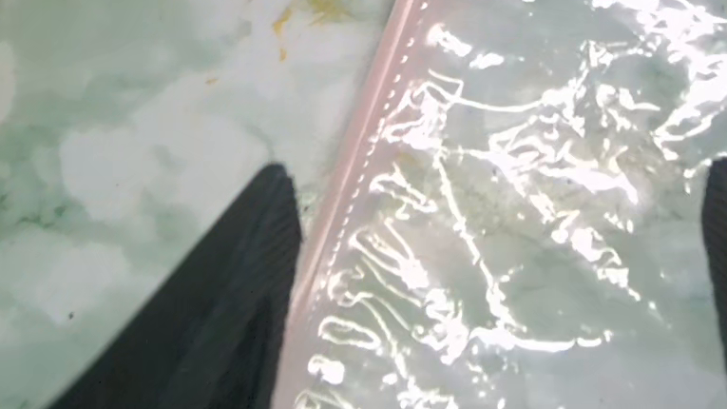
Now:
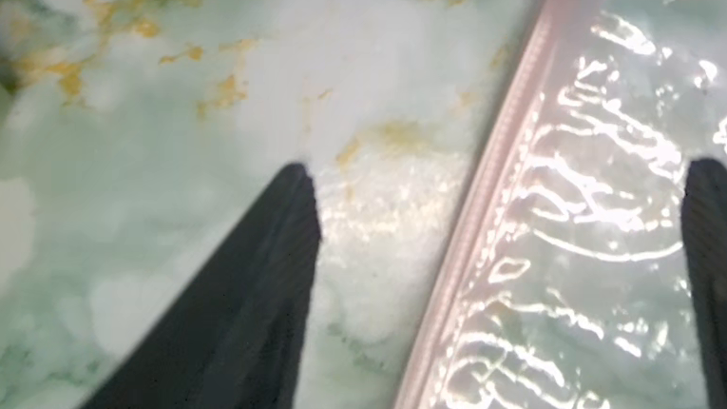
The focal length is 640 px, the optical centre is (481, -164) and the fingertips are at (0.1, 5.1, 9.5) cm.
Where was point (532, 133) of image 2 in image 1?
[432, 4]
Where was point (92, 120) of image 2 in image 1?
out of view
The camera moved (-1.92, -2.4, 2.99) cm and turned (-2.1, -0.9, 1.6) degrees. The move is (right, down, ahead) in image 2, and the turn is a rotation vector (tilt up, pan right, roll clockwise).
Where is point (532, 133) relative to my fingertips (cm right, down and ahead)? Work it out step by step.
Match in image 1: (432, 4)
Lens distortion: small
Corrected for the turn = (432, 4) rotated by (2.1, 0.9, -1.6) degrees = (447, -20)
Shift in y = -20 - 133 = -153 px
Pixels from centre = -20 - (-164) = 144 px
Depth = (focal length × move down - pixels from centre × move ahead) / shift = (640 × (-2.4) - 144 × 2.99) / (-153) = (-1536 - 430.56) / (-153) = -1966.56 / (-153) = 12.9 cm
Right of the camera ≈ 1.0 cm
Down from the camera ≈ 5.6 cm
From the fingertips = (right, down, depth) - fingertips = (1.0, 5.6, 12.9) - (0.1, 5.1, 9.5) = (0.9, 0.5, 3.4) cm
Is that point where the fingertips would close? no
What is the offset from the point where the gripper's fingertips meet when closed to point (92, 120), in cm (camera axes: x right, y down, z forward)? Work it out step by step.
Match in image 1: out of view, so can't triangulate
Depth by eye ≈ 14.0 cm
Right of the camera ≈ -8.6 cm
Down from the camera ≈ 5.8 cm
From the fingertips = (right, down, depth) - fingertips = (-8.6, 5.8, 14.0) - (0.1, 5.1, 9.5) = (-8.7, 0.7, 4.5) cm
Is that point where the fingertips would close? no
